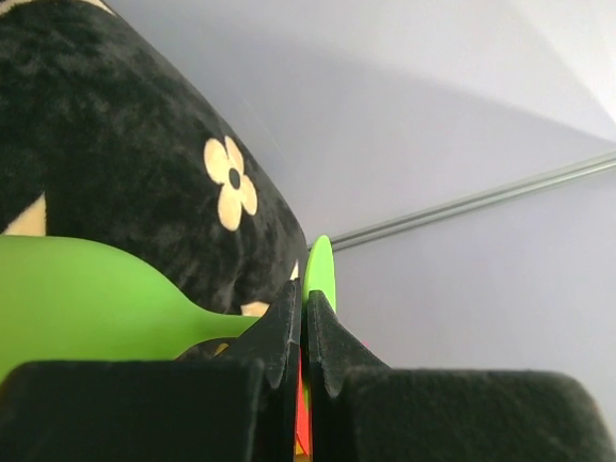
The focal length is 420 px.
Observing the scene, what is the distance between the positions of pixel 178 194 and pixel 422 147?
0.55 meters

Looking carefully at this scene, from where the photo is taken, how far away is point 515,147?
84.0 cm

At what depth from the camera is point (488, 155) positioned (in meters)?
0.85

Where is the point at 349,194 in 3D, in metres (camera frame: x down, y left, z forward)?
(-0.078, -0.090, 0.905)

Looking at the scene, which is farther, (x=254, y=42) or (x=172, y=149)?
(x=254, y=42)

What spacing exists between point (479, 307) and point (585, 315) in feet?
0.64

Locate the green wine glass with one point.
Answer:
[76,305]

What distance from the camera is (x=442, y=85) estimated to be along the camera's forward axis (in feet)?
2.21

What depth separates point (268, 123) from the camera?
69.2 centimetres

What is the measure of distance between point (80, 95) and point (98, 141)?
0.04 meters

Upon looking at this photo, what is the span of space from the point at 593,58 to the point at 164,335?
2.565 ft

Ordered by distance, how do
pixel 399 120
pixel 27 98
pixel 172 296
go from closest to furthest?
pixel 172 296 → pixel 27 98 → pixel 399 120

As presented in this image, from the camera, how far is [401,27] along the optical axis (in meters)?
0.57

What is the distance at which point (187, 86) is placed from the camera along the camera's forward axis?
1.470ft

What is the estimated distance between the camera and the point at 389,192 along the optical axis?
917 millimetres

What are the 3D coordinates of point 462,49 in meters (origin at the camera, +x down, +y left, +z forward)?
(-0.267, -0.228, 0.619)

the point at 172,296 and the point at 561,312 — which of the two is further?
the point at 561,312

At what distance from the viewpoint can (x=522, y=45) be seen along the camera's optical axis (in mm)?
626
